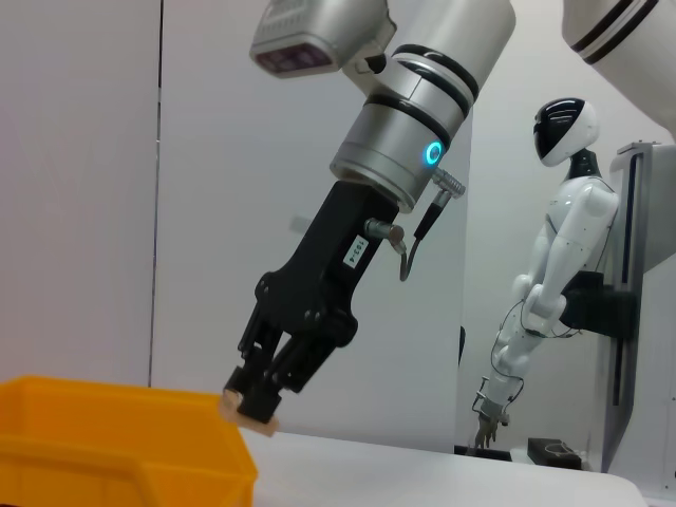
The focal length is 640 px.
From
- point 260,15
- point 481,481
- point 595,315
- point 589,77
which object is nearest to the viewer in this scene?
point 481,481

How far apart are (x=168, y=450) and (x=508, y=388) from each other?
1.53 metres

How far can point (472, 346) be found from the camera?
2435 millimetres

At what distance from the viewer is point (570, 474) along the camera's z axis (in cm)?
71.4

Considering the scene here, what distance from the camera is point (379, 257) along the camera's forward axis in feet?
2.60

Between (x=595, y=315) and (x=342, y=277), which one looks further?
(x=595, y=315)

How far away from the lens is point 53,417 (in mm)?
551

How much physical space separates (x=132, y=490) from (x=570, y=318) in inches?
67.89

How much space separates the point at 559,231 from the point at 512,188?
1.747ft

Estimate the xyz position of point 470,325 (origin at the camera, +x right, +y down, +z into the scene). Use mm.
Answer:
(526, 263, 2424)

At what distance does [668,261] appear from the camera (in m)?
1.83

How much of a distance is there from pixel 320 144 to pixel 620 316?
142.4 cm

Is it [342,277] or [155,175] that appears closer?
[342,277]

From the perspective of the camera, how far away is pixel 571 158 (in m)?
2.02

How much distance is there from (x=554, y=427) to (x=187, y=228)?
6.270ft

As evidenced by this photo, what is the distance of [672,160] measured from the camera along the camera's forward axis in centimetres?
178.7

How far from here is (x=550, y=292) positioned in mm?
1822

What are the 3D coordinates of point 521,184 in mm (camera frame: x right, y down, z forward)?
(691, -261, 2345)

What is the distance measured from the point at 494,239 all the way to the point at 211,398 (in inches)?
78.10

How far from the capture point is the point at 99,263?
0.74m

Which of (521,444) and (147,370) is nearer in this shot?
(147,370)

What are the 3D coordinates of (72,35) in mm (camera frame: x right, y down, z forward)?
(-265, -227, 666)

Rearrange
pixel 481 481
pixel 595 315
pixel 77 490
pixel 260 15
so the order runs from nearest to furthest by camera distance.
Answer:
pixel 77 490 → pixel 481 481 → pixel 260 15 → pixel 595 315
